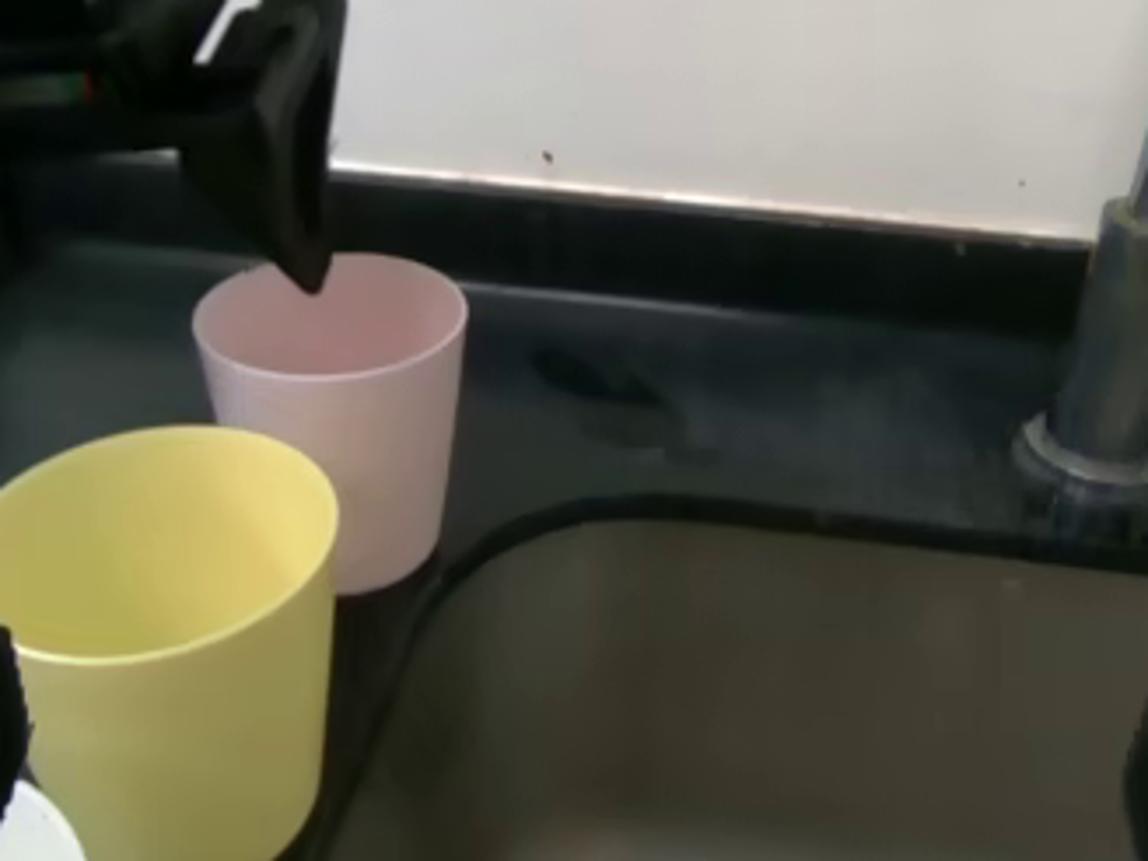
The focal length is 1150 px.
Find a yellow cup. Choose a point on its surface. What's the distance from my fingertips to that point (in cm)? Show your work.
Where the fingertips would meet: pixel (579, 711), depth ≈ 9.7 cm
Yellow cup: pixel (141, 554), depth ≈ 27.1 cm
Ahead = object depth - fingertip depth = 27.1 - 9.7 = 17.4 cm
Right of the fingertips ≈ -10.3 cm
Down from the fingertips ≈ 2.5 cm
Straight-line distance = sqrt(ahead^2 + right^2 + down^2) = sqrt(17.4^2 + (-10.3)^2 + 2.5^2) = 20.4 cm
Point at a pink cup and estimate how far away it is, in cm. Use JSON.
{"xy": [337, 400], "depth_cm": 30.2}
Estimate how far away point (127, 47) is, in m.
0.230
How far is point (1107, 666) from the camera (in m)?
0.342
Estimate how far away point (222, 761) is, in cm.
23.1
